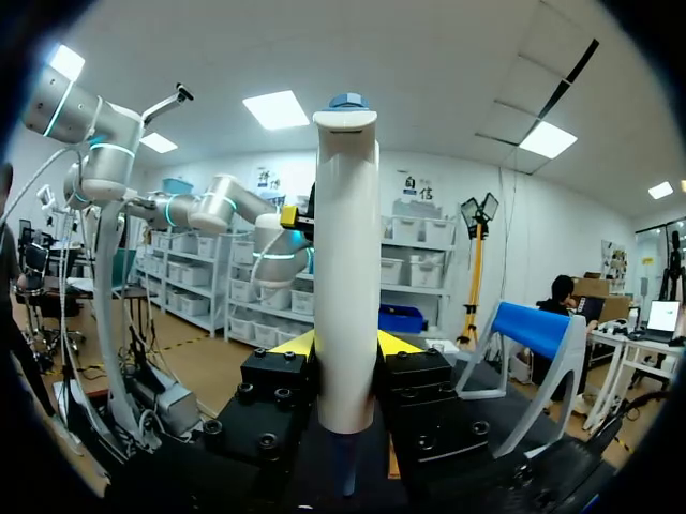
pixel (x=473, y=118) depth from viewpoint (centimetres): 173
pixel (x=384, y=137) observed depth (centimetres): 246
depth order pixel (x=455, y=305) vs pixel (x=461, y=81) - farther: pixel (x=455, y=305)
dist pixel (x=461, y=81) to pixel (x=236, y=136) (centimetres): 285
pixel (x=270, y=165) distance from lens (centimetres): 298
sensor-to-pixel (x=213, y=300) distance (centimetres): 229
viewer distance to pixel (x=236, y=136) (centimetres): 263
real distance pixel (x=455, y=305) to pixel (x=473, y=118) (centimetres): 206
